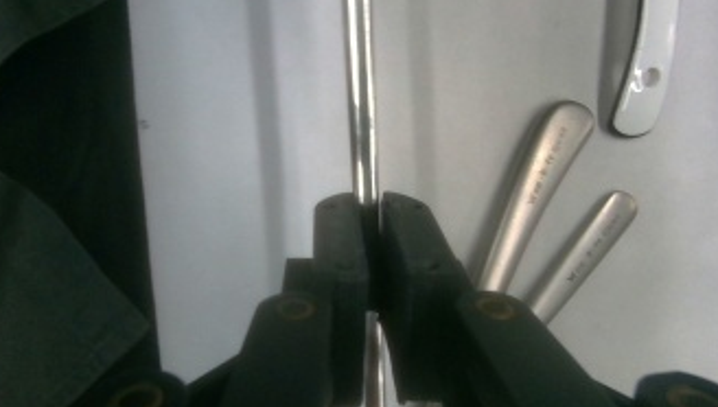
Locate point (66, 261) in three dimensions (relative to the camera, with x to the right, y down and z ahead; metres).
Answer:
(-0.126, 0.025, 0.197)

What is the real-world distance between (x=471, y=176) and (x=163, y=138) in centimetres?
10.4

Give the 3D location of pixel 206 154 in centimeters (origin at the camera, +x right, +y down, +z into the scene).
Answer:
(-4.9, -1.6, 15.1)

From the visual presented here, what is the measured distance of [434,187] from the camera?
0.542 ft

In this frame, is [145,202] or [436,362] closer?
[436,362]

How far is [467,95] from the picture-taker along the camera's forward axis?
0.542ft

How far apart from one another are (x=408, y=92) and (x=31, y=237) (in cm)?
16.8

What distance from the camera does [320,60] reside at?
6.13 inches

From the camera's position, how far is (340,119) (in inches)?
6.22

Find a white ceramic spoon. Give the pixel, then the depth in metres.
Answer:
[644,36], 0.164 metres

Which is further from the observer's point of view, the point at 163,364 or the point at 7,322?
the point at 7,322

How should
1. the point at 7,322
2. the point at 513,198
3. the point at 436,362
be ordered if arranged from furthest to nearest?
the point at 7,322 → the point at 513,198 → the point at 436,362

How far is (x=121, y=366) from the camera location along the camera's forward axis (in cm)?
20.0

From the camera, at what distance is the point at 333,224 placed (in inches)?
3.26

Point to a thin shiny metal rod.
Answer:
(360,68)

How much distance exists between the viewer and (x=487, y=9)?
16.5cm

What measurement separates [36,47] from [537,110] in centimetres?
19.2

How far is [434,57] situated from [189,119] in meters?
0.084

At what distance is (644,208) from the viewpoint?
180mm
